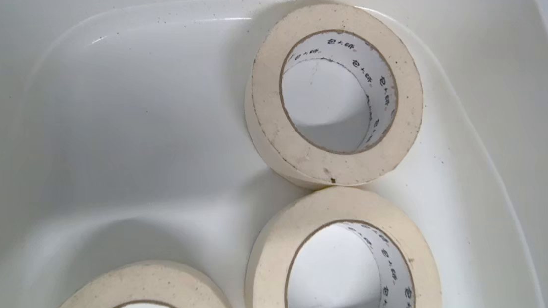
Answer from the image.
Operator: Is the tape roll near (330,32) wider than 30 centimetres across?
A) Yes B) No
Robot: B
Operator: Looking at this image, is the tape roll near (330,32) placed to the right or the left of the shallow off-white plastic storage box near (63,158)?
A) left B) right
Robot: B
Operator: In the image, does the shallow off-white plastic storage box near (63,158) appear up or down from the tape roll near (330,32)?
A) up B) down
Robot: B
